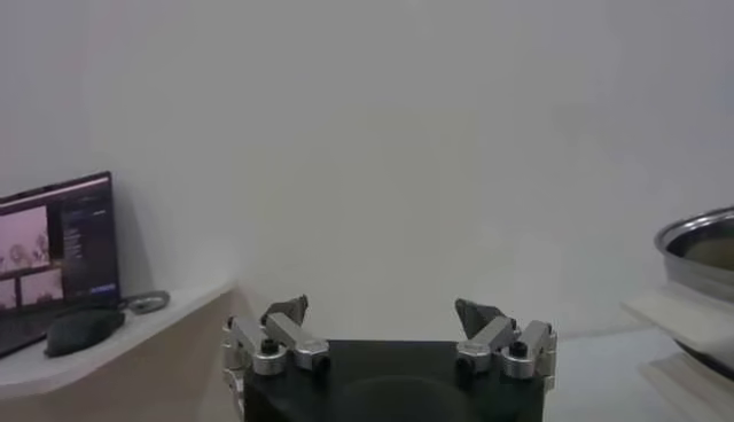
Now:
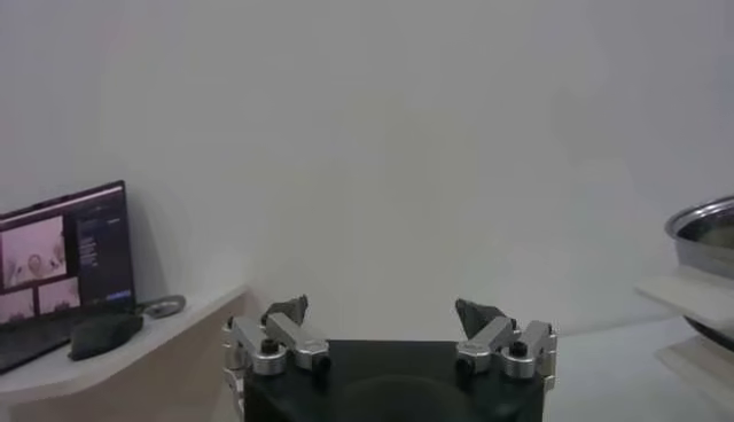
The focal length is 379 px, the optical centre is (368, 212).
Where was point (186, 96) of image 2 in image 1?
[176, 88]
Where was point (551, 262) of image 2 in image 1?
[540, 267]
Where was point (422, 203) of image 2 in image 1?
[413, 204]
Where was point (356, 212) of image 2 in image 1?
[346, 211]
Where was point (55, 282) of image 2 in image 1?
[38, 273]
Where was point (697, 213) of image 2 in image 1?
[688, 226]
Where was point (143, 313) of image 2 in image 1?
[126, 309]
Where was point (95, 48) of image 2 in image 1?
[83, 35]
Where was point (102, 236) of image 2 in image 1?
[87, 228]
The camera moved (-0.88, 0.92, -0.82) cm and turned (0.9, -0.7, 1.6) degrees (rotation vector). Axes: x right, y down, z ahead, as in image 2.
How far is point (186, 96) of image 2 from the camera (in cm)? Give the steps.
Match in image 1: (176, 88)
Lens distortion: small
With the camera's turn undone = (176, 88) rotated by (-0.9, 0.7, -1.6) degrees = (179, 101)
Shift in x = 179 - 186 = -7 px, too small to triangulate
Depth: about 71.8 cm
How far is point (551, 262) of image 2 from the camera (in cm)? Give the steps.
Match in image 1: (540, 267)
Lens distortion: small
With the camera's turn undone = (540, 267) rotated by (-0.9, 0.7, -1.6) degrees = (548, 268)
Shift in y = 268 - 262 = 6 px, too small to triangulate
Depth: about 62.6 cm
